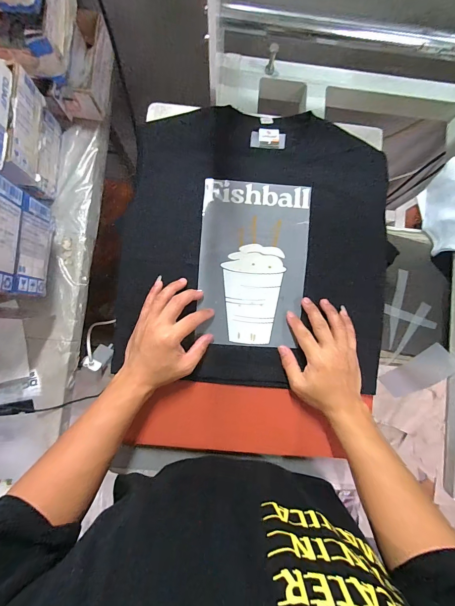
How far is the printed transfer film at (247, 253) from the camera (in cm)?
46.3
